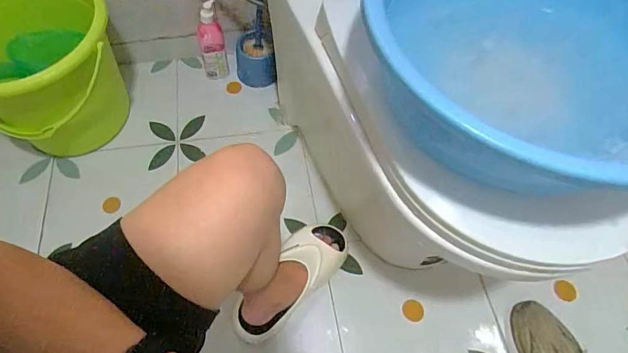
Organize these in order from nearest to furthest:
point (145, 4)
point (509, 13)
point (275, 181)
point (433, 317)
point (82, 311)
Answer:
point (82, 311) < point (275, 181) < point (509, 13) < point (433, 317) < point (145, 4)

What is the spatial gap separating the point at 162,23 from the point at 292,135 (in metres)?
0.44

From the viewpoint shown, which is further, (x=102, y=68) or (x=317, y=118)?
(x=317, y=118)

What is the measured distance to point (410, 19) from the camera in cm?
50.5

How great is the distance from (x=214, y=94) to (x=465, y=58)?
705mm

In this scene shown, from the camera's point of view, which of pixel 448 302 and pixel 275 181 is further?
pixel 448 302

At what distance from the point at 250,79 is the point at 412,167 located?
649 millimetres

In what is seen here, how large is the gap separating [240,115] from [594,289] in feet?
2.69

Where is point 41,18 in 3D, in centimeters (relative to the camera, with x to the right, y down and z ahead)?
(-59.9, -34.7, 82.4)

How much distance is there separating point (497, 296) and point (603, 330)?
7.02 inches

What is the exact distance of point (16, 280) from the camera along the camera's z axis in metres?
0.30

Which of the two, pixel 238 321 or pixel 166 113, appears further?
pixel 166 113

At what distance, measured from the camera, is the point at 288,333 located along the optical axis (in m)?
0.81

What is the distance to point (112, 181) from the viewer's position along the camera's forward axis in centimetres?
99.1

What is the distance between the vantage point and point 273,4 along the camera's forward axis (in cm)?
91.8

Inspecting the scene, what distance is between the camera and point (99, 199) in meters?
0.96

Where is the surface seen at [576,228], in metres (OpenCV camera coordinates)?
(0.267, 0.053, 0.467)

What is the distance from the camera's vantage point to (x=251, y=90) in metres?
1.05

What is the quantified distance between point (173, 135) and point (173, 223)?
2.133 feet

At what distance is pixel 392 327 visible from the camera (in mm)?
817

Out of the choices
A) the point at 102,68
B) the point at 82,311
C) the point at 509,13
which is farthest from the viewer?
the point at 102,68

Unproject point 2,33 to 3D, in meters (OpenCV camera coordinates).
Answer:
(-0.695, -0.318, 0.827)

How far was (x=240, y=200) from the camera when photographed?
1.267ft
